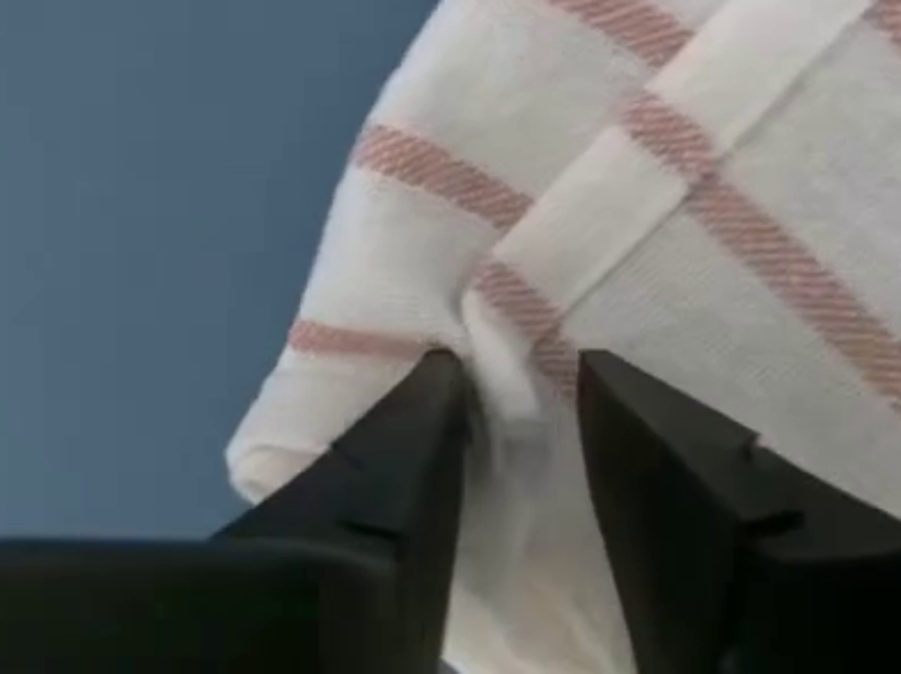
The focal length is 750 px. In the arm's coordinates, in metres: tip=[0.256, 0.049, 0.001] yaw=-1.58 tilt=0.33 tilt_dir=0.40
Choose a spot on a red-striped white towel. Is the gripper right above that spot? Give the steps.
Red-striped white towel: pixel (771, 147)
Spot straight below the gripper: (522, 398)
Gap right in the picture ≈ 0.035 m
Gap up in the picture ≈ 0.036 m
Picture right, in the arm's axes = (cos(yaw), sin(yaw)) = (cos(-1.58), sin(-1.58)) = (-0.009, -1.000)
Picture up, in the arm's axes = (-sin(yaw), cos(yaw)) = (1.000, -0.009)
Move = gap right * picture right + gap up * picture up = 0.035 * (-0.009, -1.000) + 0.036 * (1.000, -0.009) = (0.036, -0.035) m
New position = tip + move = (0.256, 0.049) + (0.036, -0.035) = (0.292, 0.014) m
Distance to move = sqrt(0.036^2 + (-0.035)^2) = 0.050 m
Lined up (within 0.02 m)? 0.050 >= 0.02, so no
